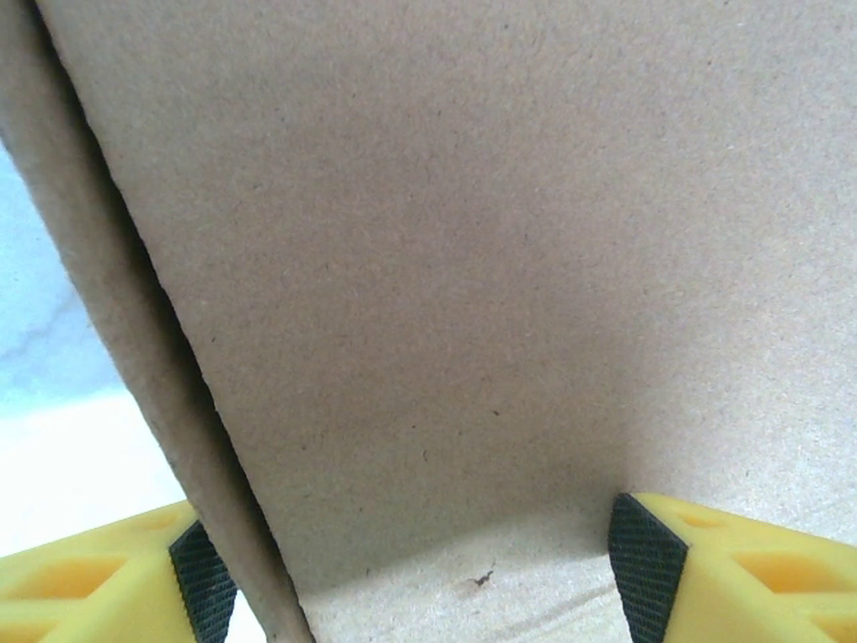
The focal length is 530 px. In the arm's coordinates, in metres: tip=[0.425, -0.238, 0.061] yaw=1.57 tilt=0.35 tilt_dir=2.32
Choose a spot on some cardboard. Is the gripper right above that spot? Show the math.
Cardboard: pixel (501, 264)
Where the gripper would land: (425, 522)
Gap right in the picture ~ 0.008 m
Gap up in the picture ~ 0.047 m
Picture right, in the arm's axes = (cos(yaw), sin(yaw)) = (cos(1.57), sin(1.57)) = (0.001, 1.000)
Picture up, in the arm's axes = (-sin(yaw), cos(yaw)) = (-1.000, 0.001)
Move = gap right * picture right + gap up * picture up = 0.008 * (0.001, 1.000) + 0.047 * (-1.000, 0.001) = (-0.047, 0.008) m
Target = tip + move = (0.425, -0.238) + (-0.047, 0.008) = (0.378, -0.230) m
Length of the move = sqrt((-0.047)**2 + 0.008**2) = 0.048 m
Lined up (within 0.02 m)? 0.048 >= 0.02, so no
